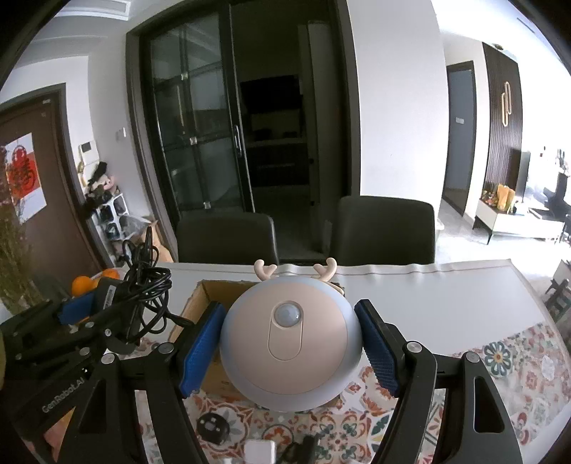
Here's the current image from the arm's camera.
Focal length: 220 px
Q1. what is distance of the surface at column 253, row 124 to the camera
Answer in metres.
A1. 2.762 m

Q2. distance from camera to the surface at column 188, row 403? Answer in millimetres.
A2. 290 mm

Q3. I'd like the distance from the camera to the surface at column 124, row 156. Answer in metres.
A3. 1.295 m

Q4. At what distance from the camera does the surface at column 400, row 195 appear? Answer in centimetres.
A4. 127.0 cm

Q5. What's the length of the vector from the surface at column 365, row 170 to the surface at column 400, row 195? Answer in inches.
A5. 11.7 in

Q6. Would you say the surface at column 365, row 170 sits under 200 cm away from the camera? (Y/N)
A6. Y

